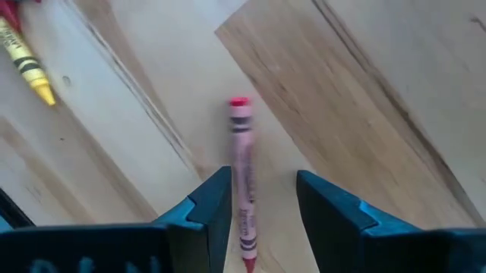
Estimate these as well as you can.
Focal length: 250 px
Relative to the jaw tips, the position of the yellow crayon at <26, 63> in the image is higher.
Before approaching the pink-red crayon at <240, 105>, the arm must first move 1.4 cm left and 3.2 cm up.
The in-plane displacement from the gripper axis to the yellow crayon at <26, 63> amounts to 12.0 cm left and 4.8 cm up.
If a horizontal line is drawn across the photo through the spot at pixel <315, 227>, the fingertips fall above it.
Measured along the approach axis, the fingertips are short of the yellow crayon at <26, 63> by 2.9 cm.
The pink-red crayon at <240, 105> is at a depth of 10.4 cm.
